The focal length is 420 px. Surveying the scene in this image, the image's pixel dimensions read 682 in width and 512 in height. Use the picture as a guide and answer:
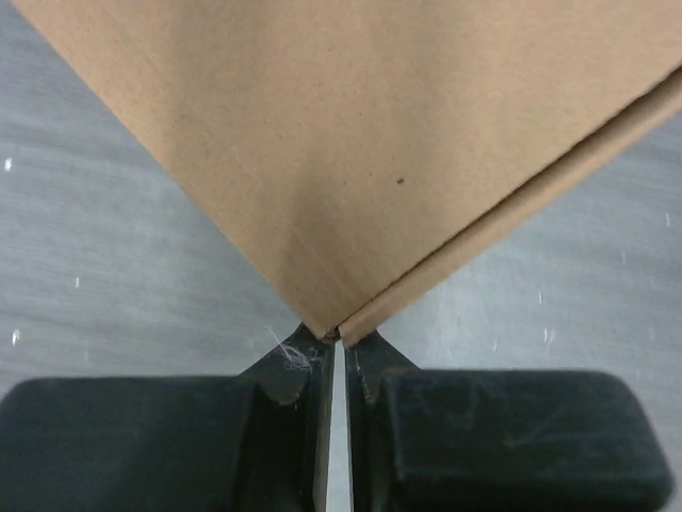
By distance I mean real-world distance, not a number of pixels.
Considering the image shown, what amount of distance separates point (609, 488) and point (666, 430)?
0.210 metres

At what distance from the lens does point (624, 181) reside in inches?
6.05

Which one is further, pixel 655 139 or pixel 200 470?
pixel 655 139

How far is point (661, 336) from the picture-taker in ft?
0.566

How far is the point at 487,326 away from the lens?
167 mm

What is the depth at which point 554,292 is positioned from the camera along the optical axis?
0.164m

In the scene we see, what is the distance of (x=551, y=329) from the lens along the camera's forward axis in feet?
0.553

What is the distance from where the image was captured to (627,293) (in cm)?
16.6

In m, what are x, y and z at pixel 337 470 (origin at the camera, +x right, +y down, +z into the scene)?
(-0.002, 0.093, 0.182)

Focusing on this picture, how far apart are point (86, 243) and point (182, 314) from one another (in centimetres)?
4.2

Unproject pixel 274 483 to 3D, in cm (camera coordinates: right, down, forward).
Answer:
(-0.8, 2.7, 5.0)

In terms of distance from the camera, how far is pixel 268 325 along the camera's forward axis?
162 mm

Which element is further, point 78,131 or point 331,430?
point 331,430

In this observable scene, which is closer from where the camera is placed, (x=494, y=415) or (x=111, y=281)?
(x=494, y=415)

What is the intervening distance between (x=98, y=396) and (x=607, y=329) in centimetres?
18.9

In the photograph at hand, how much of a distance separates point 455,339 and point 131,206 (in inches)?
5.19

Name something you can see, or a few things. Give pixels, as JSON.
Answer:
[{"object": "box", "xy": [352, 138]}]

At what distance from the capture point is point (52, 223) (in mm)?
147
